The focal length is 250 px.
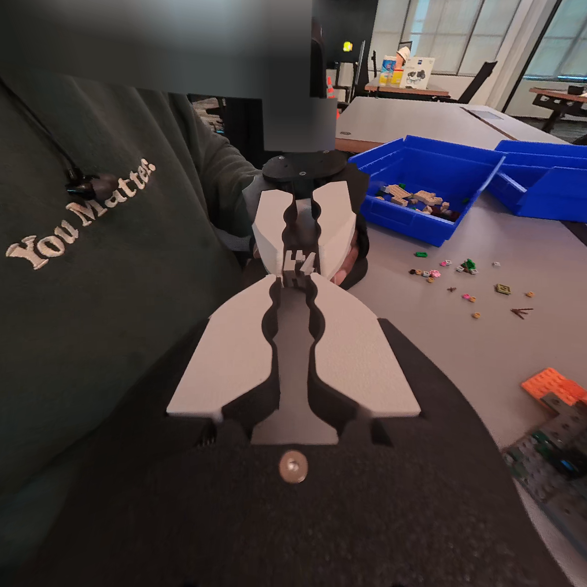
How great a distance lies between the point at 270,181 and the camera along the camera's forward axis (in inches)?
8.09

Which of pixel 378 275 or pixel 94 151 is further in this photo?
pixel 378 275

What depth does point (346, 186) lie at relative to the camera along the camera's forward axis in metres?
0.185

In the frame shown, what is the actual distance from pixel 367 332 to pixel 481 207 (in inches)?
25.40

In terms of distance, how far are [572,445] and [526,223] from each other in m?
0.483

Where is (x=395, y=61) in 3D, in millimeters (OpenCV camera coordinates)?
(988, -2251, 2394)

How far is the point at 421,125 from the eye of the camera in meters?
0.947

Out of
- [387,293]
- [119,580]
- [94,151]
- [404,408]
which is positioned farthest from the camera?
[387,293]

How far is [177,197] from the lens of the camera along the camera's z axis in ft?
0.769

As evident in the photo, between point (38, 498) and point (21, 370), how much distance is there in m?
0.095

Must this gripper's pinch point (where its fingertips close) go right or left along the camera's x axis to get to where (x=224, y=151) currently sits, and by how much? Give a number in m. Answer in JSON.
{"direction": "left", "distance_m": 0.101}

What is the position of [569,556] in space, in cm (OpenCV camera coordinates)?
(18.0, 17.1, 16.0)

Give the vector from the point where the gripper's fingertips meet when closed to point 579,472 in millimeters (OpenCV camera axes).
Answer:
(210, 140, 37)

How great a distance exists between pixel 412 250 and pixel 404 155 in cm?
34.5

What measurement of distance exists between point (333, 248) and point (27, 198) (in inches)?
6.87

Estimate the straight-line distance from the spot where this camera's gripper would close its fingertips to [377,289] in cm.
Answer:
23.0

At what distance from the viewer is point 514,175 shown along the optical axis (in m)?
0.634

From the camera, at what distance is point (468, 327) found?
29.9cm

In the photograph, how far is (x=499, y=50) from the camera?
15.553 ft

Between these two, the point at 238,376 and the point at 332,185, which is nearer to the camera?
the point at 238,376

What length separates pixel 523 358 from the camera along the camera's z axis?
270 millimetres

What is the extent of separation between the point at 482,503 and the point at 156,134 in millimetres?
301

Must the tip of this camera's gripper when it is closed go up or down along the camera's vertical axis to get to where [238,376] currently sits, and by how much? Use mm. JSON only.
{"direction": "down", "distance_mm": 33}

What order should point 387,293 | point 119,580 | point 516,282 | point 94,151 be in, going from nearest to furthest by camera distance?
point 119,580, point 94,151, point 387,293, point 516,282

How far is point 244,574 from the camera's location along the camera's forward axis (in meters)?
0.037

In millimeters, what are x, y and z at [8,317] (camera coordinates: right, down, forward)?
(-147, 13, 127)

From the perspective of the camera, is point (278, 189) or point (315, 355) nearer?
point (315, 355)
